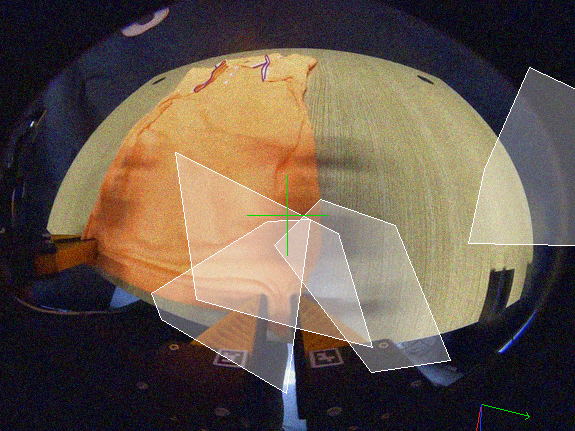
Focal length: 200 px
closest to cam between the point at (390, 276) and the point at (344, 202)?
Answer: The point at (390, 276) is closer to the camera.
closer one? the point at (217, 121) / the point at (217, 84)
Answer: Looks like the point at (217, 121).
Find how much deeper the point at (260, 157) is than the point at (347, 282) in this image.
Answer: Around 3.4 centimetres deeper.
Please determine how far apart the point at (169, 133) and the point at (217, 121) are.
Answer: It's about 7.1 centimetres.
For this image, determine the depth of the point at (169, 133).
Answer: It's 19.8 centimetres away.
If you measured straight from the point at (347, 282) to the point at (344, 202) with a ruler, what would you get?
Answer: Roughly 7.6 centimetres.
